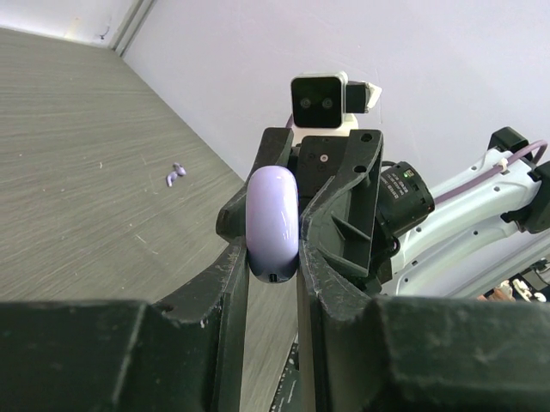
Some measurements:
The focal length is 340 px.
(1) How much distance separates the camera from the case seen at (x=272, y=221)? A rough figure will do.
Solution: 0.12 metres
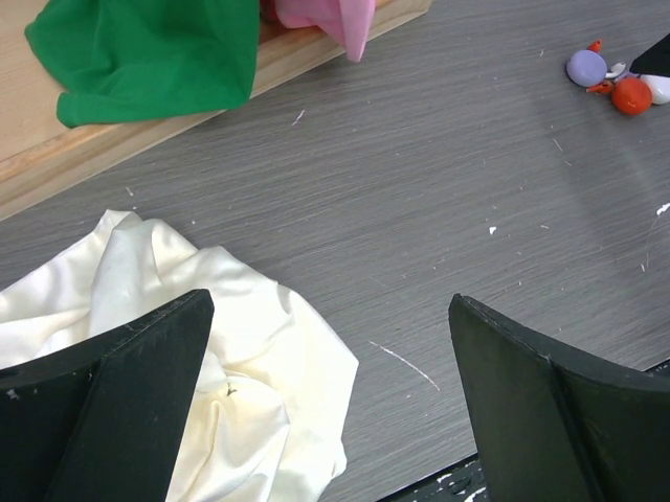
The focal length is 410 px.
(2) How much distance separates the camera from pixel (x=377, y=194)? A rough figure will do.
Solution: 0.43 metres
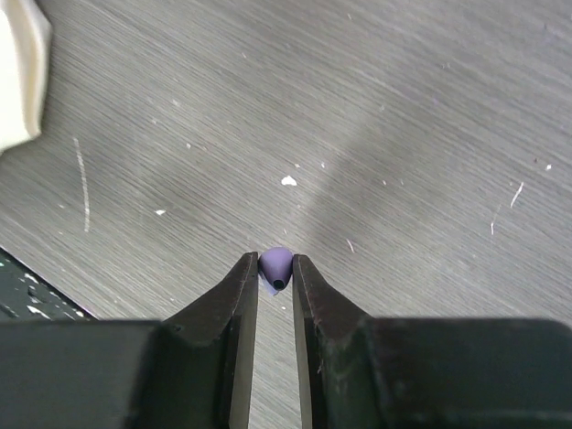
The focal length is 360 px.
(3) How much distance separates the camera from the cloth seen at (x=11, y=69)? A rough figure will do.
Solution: 0.26 metres
